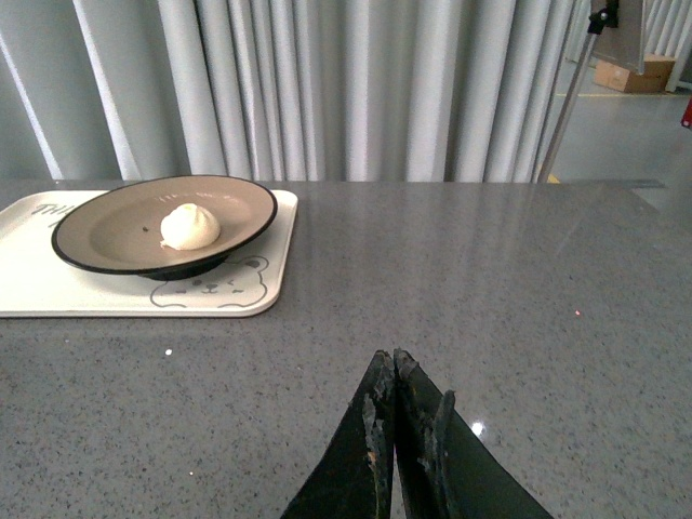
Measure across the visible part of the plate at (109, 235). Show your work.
Real span ≈ 21.4 cm
Edge pixels: (52, 243), (275, 215)
Span in pixels = √((275 − 52)² + (243 − 215)²) = 225 px
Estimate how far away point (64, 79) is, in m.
0.615
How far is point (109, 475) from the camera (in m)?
0.264
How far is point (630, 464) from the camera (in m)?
0.270
